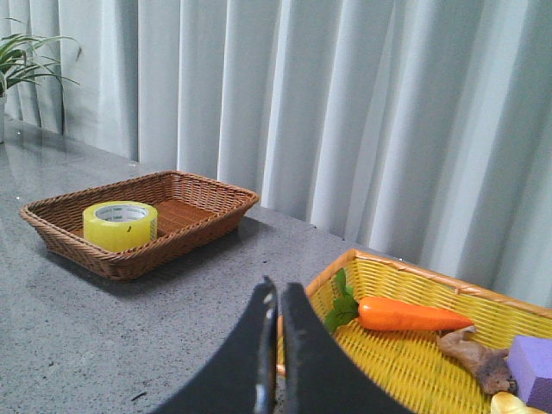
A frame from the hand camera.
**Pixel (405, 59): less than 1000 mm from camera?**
Yep

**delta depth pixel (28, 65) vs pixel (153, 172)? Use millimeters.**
Around 170 mm

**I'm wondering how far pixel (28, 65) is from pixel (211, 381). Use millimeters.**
Around 1465 mm

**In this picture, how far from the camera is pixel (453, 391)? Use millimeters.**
Around 453 mm

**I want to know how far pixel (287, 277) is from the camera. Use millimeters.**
Around 661 mm

